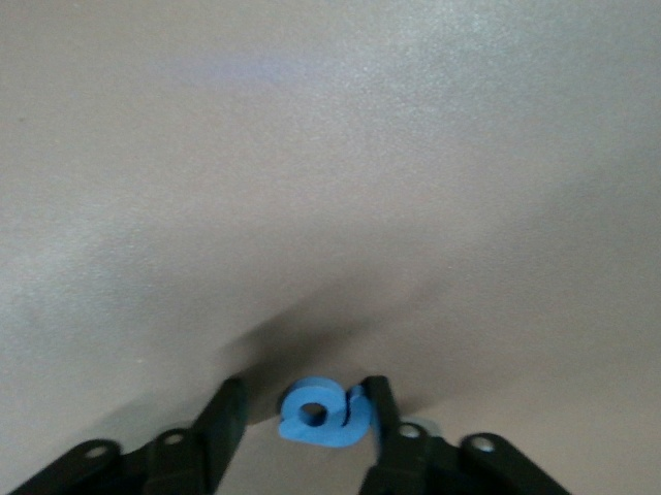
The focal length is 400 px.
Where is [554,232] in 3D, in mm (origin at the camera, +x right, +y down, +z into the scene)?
(81, -6, 146)

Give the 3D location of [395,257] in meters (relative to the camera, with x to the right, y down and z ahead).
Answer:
(0.023, 0.003, 0.146)

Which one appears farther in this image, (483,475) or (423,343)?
(423,343)

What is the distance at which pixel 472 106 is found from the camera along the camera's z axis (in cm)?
13.8

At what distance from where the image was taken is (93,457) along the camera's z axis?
0.336 feet

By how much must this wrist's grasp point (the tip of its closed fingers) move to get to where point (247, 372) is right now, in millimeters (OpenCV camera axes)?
(-22, -12, -11)

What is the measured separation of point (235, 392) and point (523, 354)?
110 mm

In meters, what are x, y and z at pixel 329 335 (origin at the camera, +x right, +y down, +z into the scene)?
(-0.001, 0.033, 0.151)

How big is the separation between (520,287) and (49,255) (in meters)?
0.173

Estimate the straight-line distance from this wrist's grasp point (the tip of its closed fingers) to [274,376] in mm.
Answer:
19

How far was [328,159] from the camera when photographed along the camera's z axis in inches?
5.51

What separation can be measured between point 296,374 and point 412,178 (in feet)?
0.279

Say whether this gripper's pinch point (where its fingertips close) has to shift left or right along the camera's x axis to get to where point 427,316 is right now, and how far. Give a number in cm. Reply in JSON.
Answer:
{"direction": "right", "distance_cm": 4.6}

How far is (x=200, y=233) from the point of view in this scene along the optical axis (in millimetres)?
143

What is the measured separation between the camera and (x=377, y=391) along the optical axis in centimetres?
14.2

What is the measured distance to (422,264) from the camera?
147mm

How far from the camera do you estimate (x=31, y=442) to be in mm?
155

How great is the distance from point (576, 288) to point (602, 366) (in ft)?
0.114

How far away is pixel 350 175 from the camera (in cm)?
14.1

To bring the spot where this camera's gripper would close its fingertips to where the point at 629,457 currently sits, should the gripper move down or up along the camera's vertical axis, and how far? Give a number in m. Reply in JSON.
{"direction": "down", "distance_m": 0.026}

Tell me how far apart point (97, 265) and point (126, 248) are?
0.042 ft

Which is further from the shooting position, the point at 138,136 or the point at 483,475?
the point at 138,136

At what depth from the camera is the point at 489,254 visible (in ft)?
0.482

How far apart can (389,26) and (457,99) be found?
33 mm

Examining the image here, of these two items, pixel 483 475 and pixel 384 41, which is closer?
pixel 483 475
